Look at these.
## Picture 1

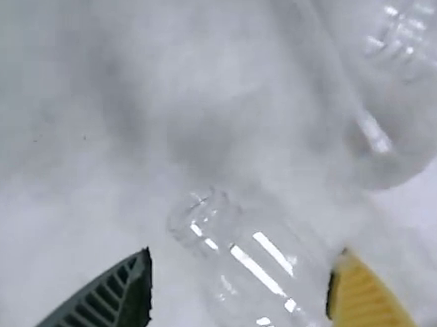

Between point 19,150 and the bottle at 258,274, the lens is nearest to point 19,150.
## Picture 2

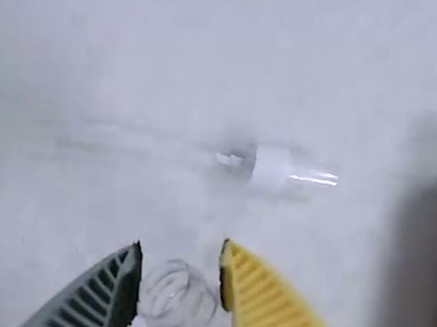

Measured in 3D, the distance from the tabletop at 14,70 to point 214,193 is 12 centimetres.
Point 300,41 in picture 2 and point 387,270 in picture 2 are 13 centimetres apart.
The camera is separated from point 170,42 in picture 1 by 13 centimetres.
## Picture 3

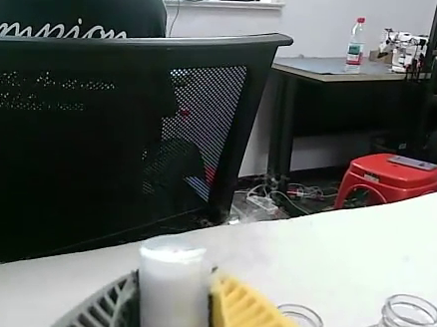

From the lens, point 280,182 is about 242 centimetres away.
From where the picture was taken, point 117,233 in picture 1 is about 16 centimetres away.
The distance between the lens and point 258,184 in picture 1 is 15 centimetres.
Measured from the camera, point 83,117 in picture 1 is 14 centimetres away.
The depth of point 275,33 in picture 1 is 13 centimetres.
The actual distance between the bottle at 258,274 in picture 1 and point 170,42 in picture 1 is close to 9 centimetres.
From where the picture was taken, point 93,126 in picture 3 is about 48 centimetres away.
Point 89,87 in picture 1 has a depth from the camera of 14 centimetres.
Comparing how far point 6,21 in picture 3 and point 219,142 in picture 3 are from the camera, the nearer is point 219,142 in picture 3.
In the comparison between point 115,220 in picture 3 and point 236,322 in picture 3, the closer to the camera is point 236,322 in picture 3.
